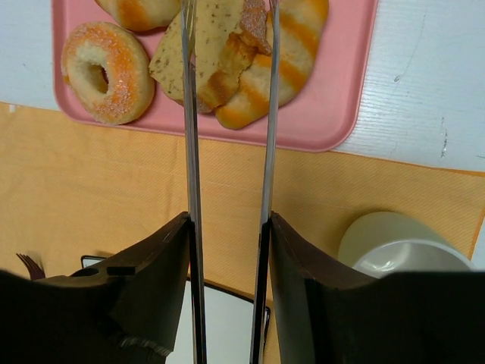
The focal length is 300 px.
Which vertical line of a 3x3 composition grid lies closer to the donut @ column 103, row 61: right or left?
Options: right | left
left
Pushing the donut from its right side in the image, would it travel toward the middle or the edge of the photo?
Options: the edge | the middle
the edge
